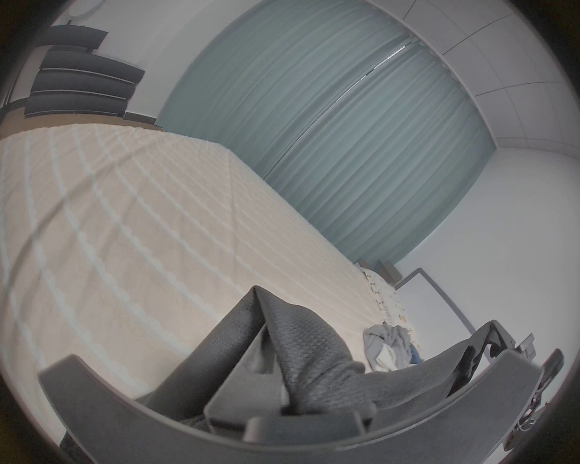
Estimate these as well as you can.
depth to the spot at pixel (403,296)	119.9 cm
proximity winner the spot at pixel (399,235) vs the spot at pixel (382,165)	the spot at pixel (382,165)
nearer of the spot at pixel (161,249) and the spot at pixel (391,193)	the spot at pixel (161,249)
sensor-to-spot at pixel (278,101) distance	119.3 cm
